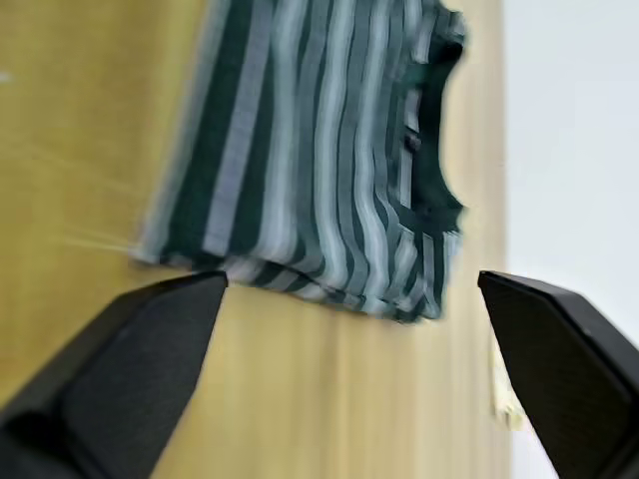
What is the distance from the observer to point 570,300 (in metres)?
0.06

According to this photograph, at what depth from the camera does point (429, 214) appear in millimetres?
273

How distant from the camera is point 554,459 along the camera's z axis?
63mm

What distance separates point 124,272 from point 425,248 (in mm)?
228

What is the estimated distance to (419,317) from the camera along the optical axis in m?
0.27

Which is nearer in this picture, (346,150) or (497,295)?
(497,295)

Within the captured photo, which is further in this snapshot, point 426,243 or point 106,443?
point 426,243

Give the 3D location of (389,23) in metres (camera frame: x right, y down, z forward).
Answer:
(0.049, -0.177, 0.233)

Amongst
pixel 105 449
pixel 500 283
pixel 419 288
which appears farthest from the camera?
pixel 419 288

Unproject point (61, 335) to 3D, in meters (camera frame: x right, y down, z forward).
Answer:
(-0.084, 0.026, 0.096)

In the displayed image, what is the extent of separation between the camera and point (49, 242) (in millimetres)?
93

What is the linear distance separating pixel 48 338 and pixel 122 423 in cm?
6.4

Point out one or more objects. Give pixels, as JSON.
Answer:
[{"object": "T-shirt", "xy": [319, 170]}]

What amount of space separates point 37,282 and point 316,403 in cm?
14.2

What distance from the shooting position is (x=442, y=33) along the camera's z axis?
285 mm

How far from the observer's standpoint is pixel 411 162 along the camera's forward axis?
10.55 inches

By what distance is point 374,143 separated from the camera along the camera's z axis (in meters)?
0.22

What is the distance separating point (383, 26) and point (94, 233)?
0.785ft
